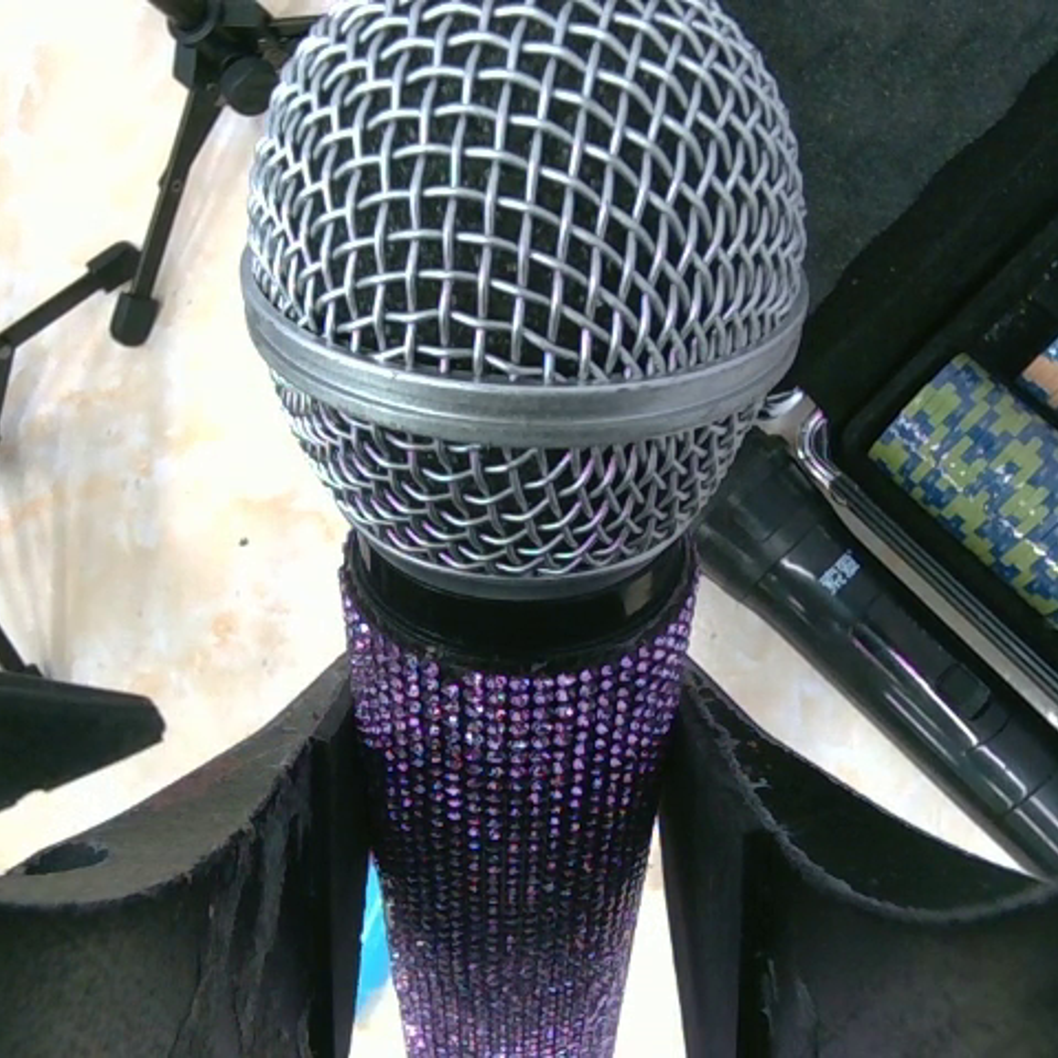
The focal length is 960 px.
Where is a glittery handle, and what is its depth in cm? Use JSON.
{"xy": [516, 750], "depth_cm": 9.6}
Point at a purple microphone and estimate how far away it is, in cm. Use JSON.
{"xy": [523, 276], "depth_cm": 6.5}
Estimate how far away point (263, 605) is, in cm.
37.5
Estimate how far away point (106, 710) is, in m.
0.234
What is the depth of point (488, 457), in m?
0.072
